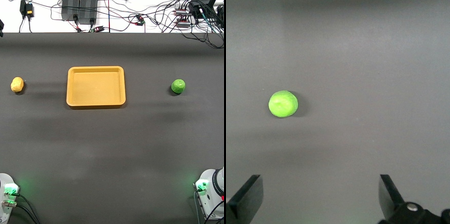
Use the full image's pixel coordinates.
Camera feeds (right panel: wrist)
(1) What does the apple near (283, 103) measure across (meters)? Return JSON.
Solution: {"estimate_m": 0.080}
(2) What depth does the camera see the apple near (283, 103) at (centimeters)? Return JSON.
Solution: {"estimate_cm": 52.1}
